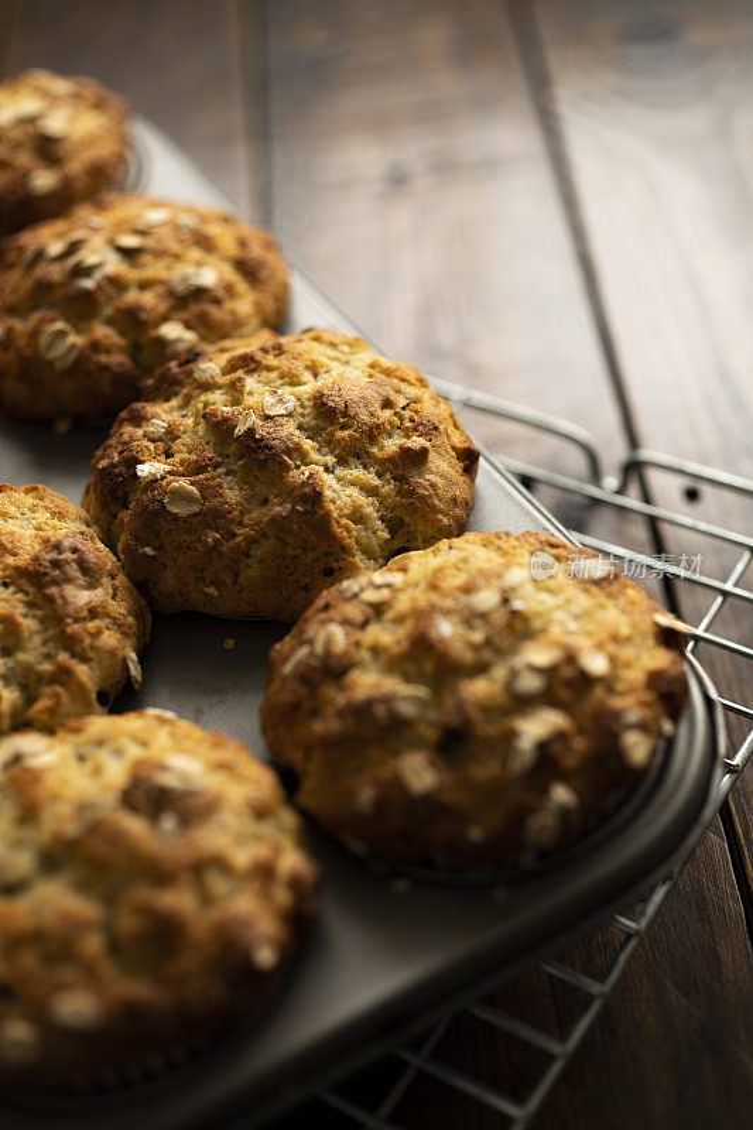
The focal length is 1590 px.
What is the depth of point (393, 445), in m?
0.363
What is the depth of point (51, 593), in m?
0.343
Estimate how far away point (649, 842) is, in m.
0.311
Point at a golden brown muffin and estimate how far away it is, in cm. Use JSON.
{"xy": [473, 702], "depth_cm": 31.1}
